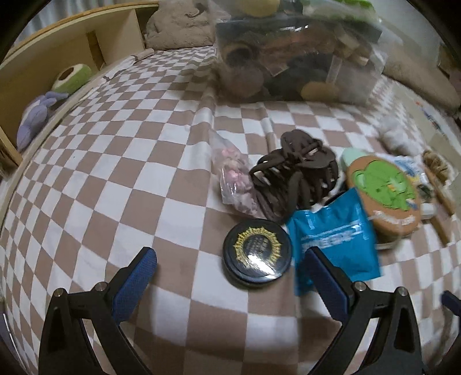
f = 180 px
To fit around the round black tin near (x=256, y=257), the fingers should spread 47 mm.
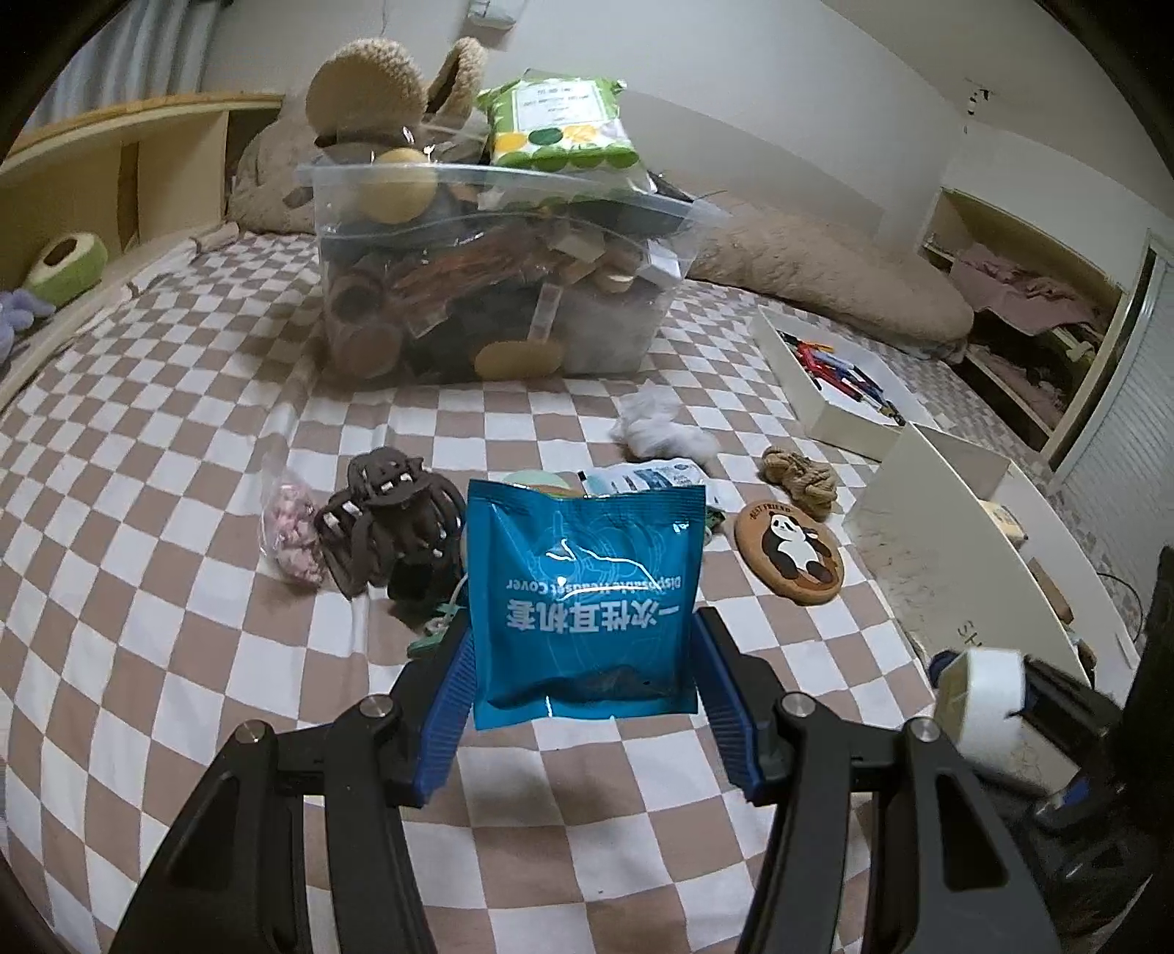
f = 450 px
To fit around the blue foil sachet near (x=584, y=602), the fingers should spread 57 mm.
